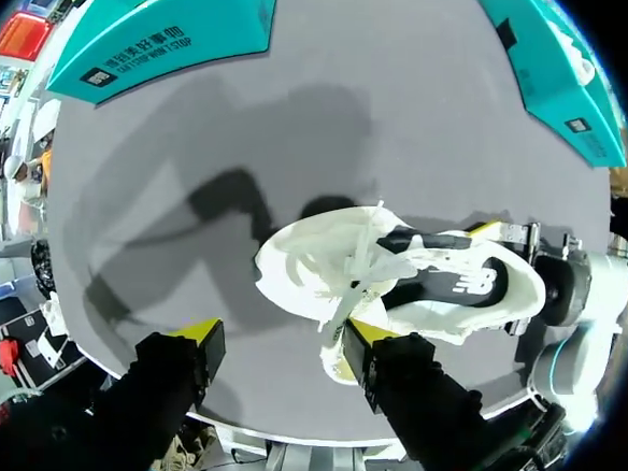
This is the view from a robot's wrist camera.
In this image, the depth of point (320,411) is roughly 28.6 centimeters.
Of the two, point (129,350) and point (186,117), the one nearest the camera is point (186,117).
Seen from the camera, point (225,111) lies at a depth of 23.0 centimeters.
